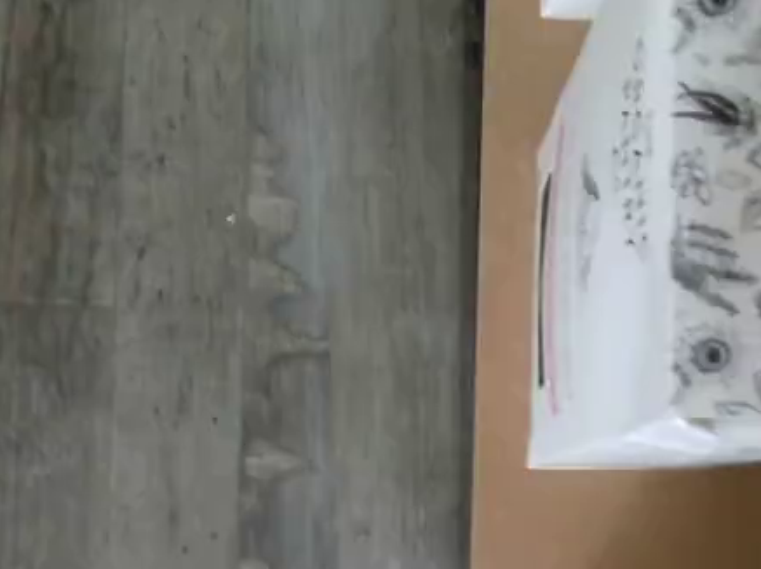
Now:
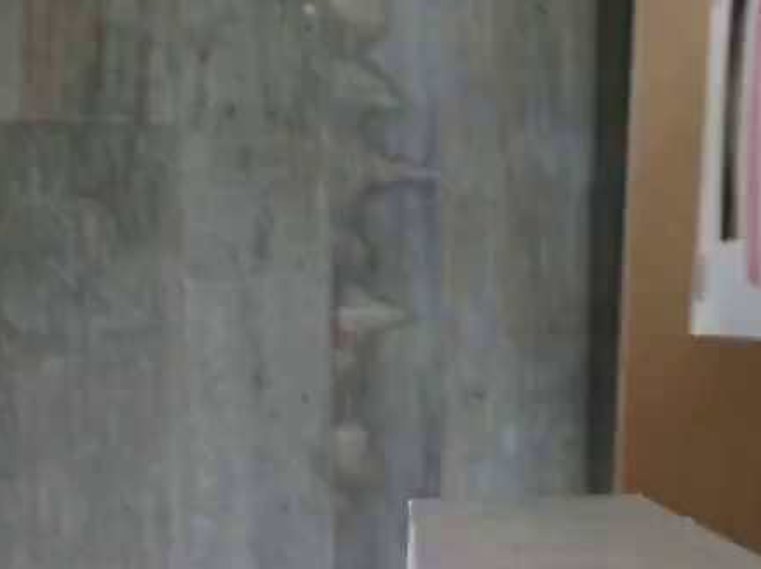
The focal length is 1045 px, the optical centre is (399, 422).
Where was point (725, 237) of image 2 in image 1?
[540, 382]
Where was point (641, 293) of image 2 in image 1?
[486, 430]
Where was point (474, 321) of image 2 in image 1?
[363, 469]
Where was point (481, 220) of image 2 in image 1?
[368, 385]
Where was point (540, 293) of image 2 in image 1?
[419, 446]
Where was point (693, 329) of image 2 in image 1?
[528, 463]
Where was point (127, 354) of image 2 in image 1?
[58, 497]
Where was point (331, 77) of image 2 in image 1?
[244, 270]
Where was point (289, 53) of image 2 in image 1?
[210, 251]
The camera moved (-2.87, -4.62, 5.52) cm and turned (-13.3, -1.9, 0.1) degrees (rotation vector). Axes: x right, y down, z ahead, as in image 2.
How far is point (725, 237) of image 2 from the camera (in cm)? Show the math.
In image 1: (540, 382)
Lens distortion: small
Without the rotation = (540, 382) rotated by (13.3, 1.9, -0.1) degrees = (581, 131)
Shift in x = 581 - 725 = -144 px
Pixels from centre = 581 - 399 = 182 px
Depth = (focal length · move right - pixels from centre · move ahead) / shift = (1045 · (-2.87) - 182 · 5.52) / (-144) = (-2999.15 - 1004.64) / (-144) = -4003.79 / (-144) = 27.8 cm
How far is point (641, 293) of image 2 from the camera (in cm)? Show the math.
In image 1: (486, 430)
Lens distortion: small
Without the rotation = (486, 430) rotated by (13.3, 1.9, -0.1) degrees = (524, 183)
Shift in x = 524 - 641 = -117 px
Pixels from centre = 524 - 399 = 125 px
Depth = (focal length · move right - pixels from centre · move ahead) / shift = (1045 · (-2.87) - 125 · 5.52) / (-117) = (-2999.15 - 690) / (-117) = -3689.15 / (-117) = 31.5 cm
